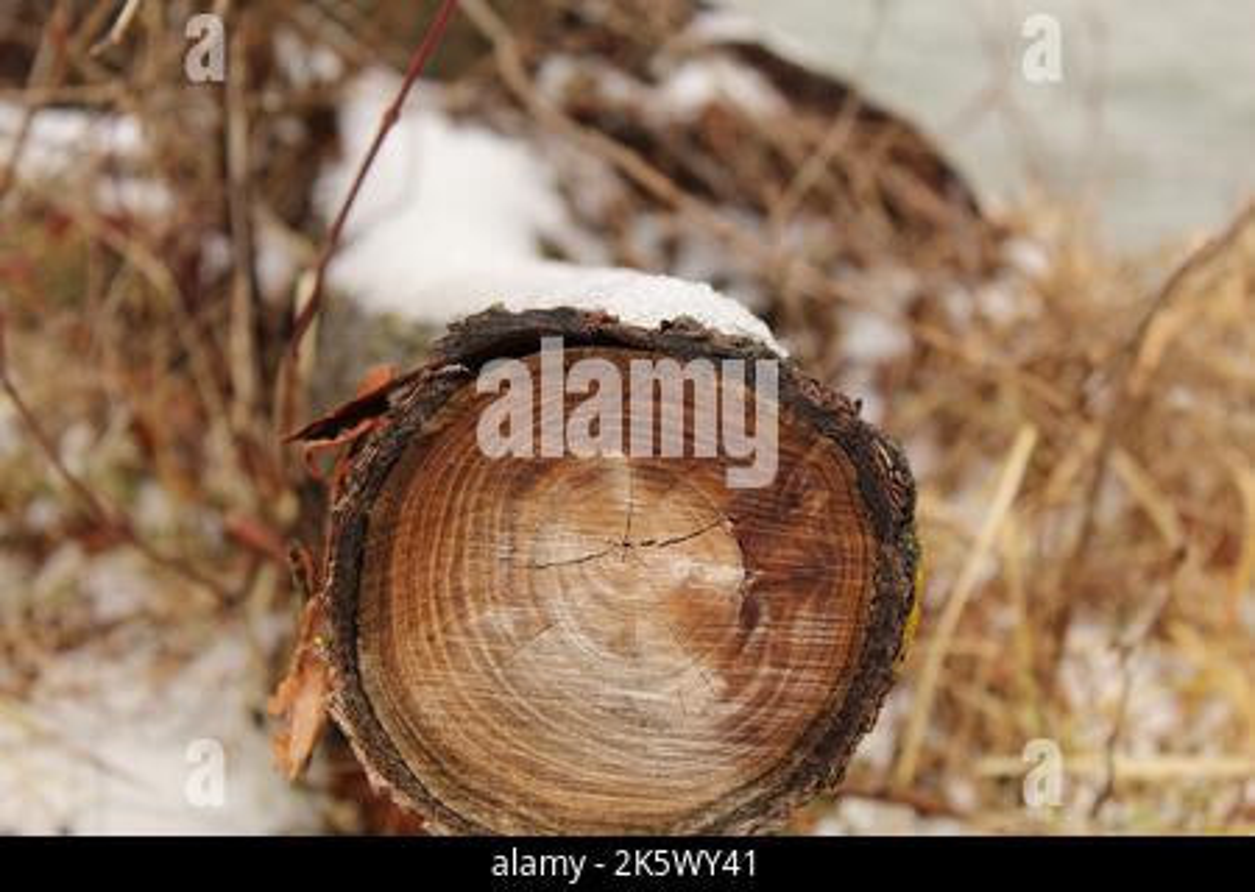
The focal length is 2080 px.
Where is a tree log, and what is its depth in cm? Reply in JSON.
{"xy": [609, 600], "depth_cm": 63.4}
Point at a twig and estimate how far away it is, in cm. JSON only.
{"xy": [960, 600], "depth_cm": 89.5}
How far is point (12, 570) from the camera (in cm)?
108.2
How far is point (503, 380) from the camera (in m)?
0.62
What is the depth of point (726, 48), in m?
1.23
